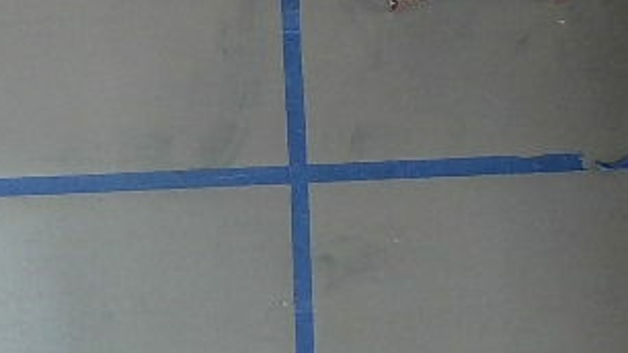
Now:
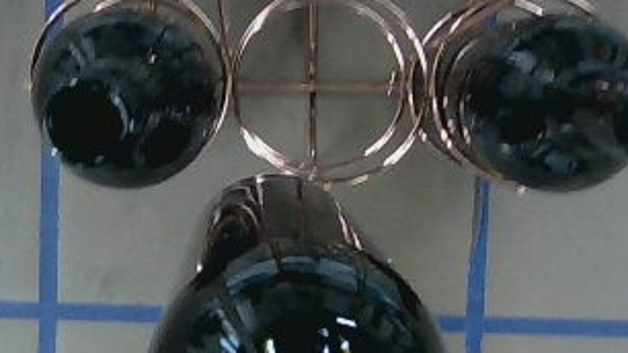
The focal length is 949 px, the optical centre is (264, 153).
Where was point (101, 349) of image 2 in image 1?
[355, 210]
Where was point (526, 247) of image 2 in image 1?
out of view
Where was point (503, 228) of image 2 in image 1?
out of view
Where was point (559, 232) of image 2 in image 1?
out of view
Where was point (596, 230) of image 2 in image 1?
out of view
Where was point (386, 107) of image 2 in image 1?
out of view
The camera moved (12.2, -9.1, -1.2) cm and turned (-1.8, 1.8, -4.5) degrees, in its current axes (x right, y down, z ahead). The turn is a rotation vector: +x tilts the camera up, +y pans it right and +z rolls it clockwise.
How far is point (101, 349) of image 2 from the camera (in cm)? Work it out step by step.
In image 1: (355, 210)
Lens distortion: small
Without the rotation = (355, 210) rotated by (1.8, -1.8, 4.5) degrees = (321, 186)
Disparity in x = 321 − 101 = 220 px
Pixels from centre = 321 − 264 = 57 px
Depth = (focal length × move right − pixels from centre × move ahead) / disparity = (949 × 12.2 − 57 × (-1.2)) / 220 = (11577.8 − (-68.4)) / 220 = 11646.2 / 220 = 52.9 cm
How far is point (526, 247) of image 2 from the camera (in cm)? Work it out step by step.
In image 1: out of view, so can't triangulate
Depth by eye ≈ 52.9 cm
